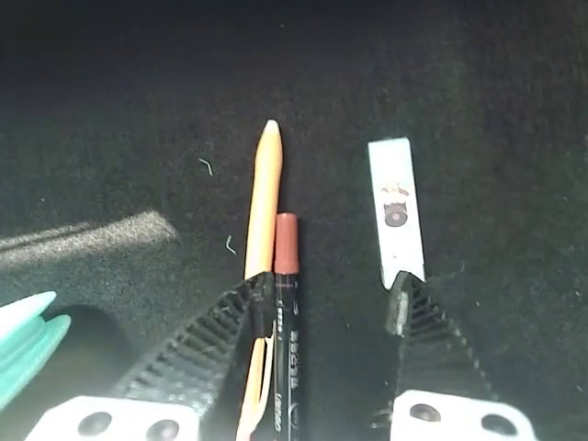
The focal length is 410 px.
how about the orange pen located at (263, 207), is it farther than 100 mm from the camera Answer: yep
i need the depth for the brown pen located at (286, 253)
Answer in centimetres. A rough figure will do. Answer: I'd say 18 cm.
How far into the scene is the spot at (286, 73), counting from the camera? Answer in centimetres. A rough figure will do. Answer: 20 cm from the camera.
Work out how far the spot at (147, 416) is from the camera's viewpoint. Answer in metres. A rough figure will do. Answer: The spot at (147, 416) sits about 0.08 m away.
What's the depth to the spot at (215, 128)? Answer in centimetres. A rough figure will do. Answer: The camera is 20 cm from the spot at (215, 128).
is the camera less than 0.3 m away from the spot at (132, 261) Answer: yep
